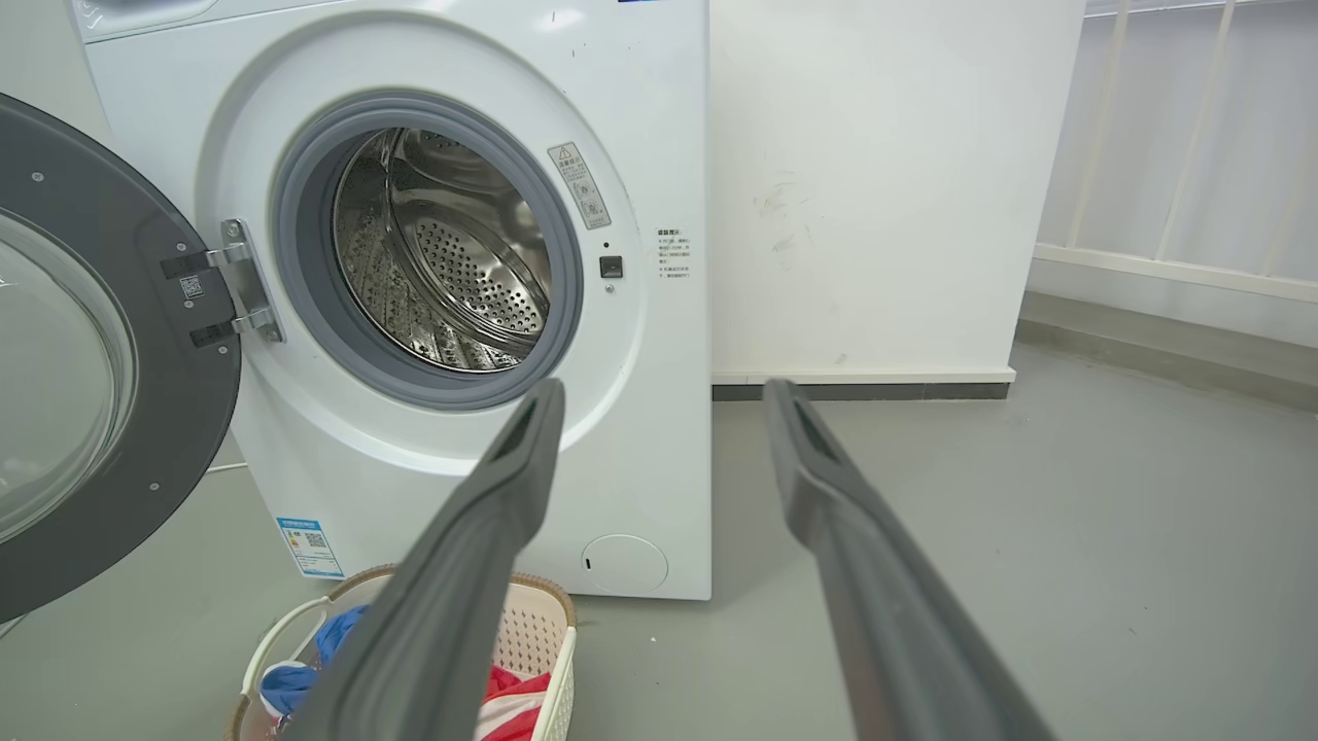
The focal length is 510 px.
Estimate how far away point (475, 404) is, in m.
0.596
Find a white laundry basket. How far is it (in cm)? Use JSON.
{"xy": [538, 624], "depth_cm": 58.9}
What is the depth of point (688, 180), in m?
0.446
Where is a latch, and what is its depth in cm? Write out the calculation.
Position in the image: (231, 258)
Opposite edges: (220, 225), (254, 330)
Span in the image = √((254 - 220)² + (330 - 225)²) = 110 px
Actual span ≈ 11.6 cm
Depth = focal length × actual span / span in the image = 510 × 11.6 / 110 = 53.8 cm
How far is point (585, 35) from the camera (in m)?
0.410
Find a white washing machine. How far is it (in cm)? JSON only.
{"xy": [386, 230], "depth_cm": 87.3}
